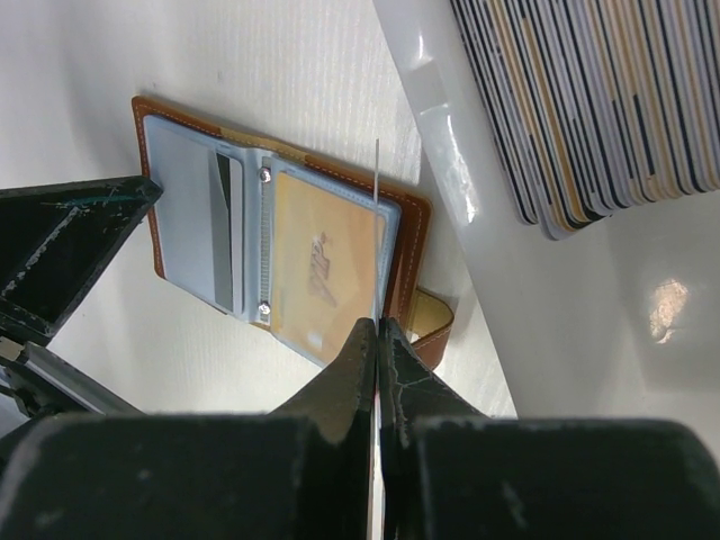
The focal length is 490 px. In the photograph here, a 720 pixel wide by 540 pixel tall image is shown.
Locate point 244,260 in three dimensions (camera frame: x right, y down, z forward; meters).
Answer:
(-0.054, -0.004, 0.231)

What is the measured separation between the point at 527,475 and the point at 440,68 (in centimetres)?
6.7

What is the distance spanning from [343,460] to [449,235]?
14.4 centimetres

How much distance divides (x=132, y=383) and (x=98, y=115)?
20.8 cm

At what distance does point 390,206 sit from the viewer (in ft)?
0.577

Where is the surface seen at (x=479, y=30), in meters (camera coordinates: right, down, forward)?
(0.019, -0.038, 0.077)

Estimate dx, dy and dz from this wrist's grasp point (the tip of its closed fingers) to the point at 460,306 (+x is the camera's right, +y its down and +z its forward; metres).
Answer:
(0.035, -0.003, 0.042)

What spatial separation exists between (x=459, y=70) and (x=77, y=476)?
0.075 meters

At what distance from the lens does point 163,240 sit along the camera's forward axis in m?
0.261

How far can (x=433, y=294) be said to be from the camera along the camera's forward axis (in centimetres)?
19.5

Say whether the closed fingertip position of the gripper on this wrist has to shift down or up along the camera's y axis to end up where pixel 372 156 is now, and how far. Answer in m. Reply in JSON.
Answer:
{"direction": "up", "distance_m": 0.060}

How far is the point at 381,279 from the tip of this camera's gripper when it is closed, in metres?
0.044

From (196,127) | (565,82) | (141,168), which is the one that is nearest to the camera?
(565,82)

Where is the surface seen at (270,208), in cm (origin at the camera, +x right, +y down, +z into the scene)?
(-3.7, -2.6, 20.8)

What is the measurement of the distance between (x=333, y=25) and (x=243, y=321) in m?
0.148

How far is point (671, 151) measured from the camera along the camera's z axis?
71mm

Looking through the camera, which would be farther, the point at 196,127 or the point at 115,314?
the point at 115,314

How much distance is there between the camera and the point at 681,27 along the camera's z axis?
6.4 centimetres

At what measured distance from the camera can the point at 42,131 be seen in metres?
0.295

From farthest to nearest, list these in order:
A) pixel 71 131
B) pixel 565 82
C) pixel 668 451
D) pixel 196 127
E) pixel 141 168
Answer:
pixel 71 131
pixel 141 168
pixel 196 127
pixel 565 82
pixel 668 451

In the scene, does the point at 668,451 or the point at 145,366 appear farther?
the point at 145,366

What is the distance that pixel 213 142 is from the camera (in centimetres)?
20.9

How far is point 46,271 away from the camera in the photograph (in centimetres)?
21.0

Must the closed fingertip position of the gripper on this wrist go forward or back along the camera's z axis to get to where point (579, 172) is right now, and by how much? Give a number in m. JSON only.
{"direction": "back", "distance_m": 0.070}

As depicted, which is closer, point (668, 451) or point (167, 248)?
point (668, 451)

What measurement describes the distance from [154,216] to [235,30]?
0.362ft

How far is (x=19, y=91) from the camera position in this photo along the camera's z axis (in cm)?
28.9
